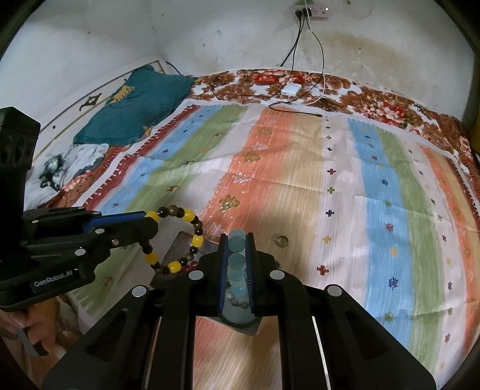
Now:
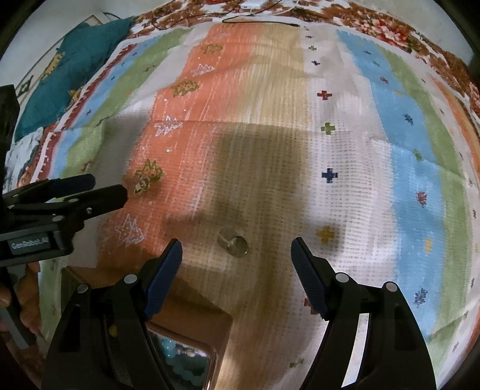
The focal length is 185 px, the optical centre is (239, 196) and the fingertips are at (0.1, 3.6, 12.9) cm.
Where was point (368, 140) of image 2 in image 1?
[353, 196]
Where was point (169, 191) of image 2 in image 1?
[244, 213]
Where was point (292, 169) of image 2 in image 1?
[311, 209]
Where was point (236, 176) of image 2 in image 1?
[281, 210]
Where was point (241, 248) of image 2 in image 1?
[283, 243]
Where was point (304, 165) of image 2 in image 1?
[316, 208]
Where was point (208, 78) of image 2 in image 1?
[265, 154]
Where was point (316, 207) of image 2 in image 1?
[322, 227]
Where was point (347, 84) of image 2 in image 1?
[346, 164]
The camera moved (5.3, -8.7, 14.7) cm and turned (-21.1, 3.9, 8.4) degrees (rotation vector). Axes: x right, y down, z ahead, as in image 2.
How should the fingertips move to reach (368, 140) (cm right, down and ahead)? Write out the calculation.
Same point in image 1: (353, 196)
Lens distortion: too large to triangulate
Depth ~ 16.5 cm
Right of the camera ~ 14.7 cm
Down from the camera ~ -6.4 cm
From the fingertips = (right, down, depth) - fingertips = (14.7, -6.4, 16.5) - (0.1, 3.6, 12.9) = (14.6, -10.0, 3.6) cm
Would closing now pinch that exact spot? no
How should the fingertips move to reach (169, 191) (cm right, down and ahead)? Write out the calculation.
Same point in image 1: (244, 213)
Lens distortion: small
Corrected for the turn = (244, 213) rotated by (21.1, -3.9, -8.4) degrees = (229, 144)
Disparity in x = 229 - 169 = 60 px
Pixels from centre = 229 - 239 = -10 px
Depth = (focal length * move right - pixels from centre * move ahead) / disparity = (185 * 5.3 - (-10) * 14.7) / 60 = (980.5 - (-147)) / 60 = 1127.5 / 60 = 18.8 cm
Right of the camera ~ -7.4 cm
Down from the camera ~ -0.5 cm
From the fingertips = (right, down, depth) - fingertips = (-7.4, -0.5, 18.8) - (0.1, 3.6, 12.9) = (-7.5, -4.1, 5.9) cm
Would closing now pinch that exact spot? no
